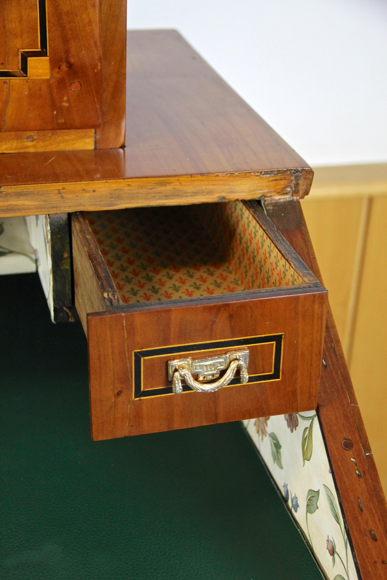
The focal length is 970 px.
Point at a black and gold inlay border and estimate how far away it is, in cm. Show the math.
Location: (201, 348)
Endpoints: (134, 371), (281, 349)
Span in the image = √((281 − 134)² + (371 − 349)²) = 149 px
True span ≈ 10.3 cm
Depth = focal length × true span ÷ span in the image = 970 × 10.3 ÷ 149 = 67.1 cm
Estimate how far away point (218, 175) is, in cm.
75.6
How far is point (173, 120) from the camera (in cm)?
84.5
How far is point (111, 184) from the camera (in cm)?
73.3
